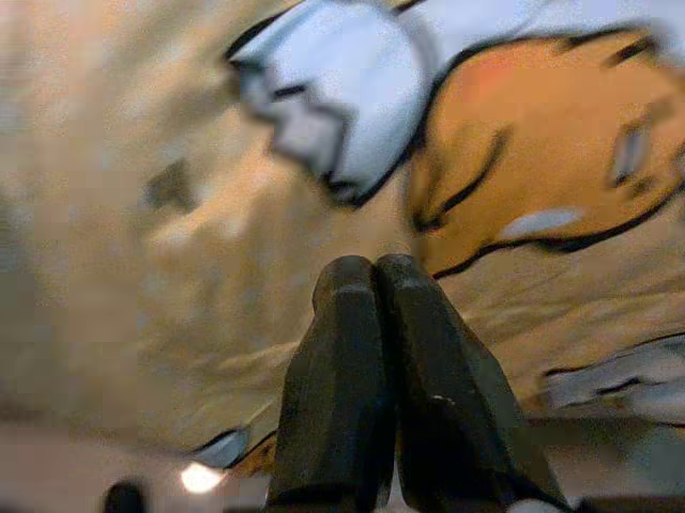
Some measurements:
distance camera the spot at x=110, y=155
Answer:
20.0 centimetres
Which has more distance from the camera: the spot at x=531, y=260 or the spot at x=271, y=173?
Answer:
the spot at x=531, y=260
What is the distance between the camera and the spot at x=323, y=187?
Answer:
21.8 centimetres
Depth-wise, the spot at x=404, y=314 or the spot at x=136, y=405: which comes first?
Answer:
the spot at x=404, y=314
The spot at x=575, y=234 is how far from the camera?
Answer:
23.8 centimetres
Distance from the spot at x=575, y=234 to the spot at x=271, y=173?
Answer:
16.7 centimetres
